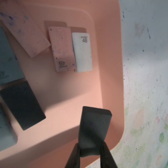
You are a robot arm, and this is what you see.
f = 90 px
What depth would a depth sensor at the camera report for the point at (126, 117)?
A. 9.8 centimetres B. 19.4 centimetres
B. 19.4 centimetres
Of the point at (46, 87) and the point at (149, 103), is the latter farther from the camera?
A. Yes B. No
A. Yes
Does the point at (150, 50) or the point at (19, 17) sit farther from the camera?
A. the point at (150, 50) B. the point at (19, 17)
A. the point at (150, 50)
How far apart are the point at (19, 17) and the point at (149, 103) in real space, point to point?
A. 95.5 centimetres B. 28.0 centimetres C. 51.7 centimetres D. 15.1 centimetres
B. 28.0 centimetres
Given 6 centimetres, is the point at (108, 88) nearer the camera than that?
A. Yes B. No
B. No
